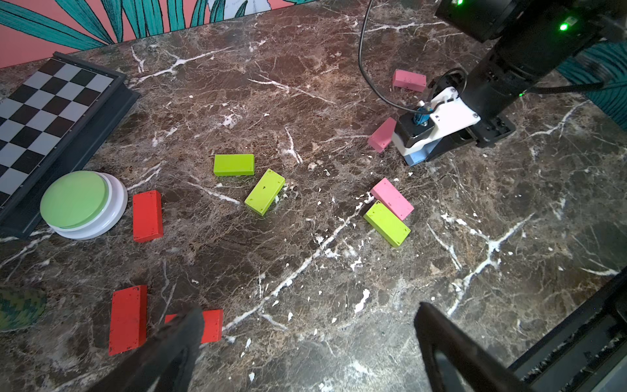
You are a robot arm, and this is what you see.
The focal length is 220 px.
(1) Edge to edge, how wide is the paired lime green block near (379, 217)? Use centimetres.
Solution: To fit around the paired lime green block near (379, 217), the fingers should spread 3.4 centimetres.
